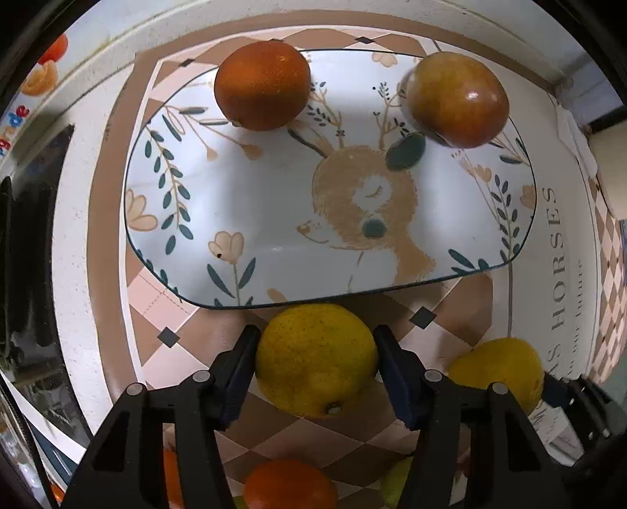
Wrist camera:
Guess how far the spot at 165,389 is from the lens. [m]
Roughly 0.069 metres from the viewpoint.

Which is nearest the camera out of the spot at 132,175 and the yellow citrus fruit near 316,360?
Closer: the yellow citrus fruit near 316,360

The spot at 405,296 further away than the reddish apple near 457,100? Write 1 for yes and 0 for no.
1

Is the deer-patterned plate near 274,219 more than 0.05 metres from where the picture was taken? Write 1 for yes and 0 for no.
1

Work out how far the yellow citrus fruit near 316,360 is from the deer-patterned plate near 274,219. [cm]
The distance is about 8.0 centimetres.

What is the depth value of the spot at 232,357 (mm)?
Estimated at 90 millimetres.

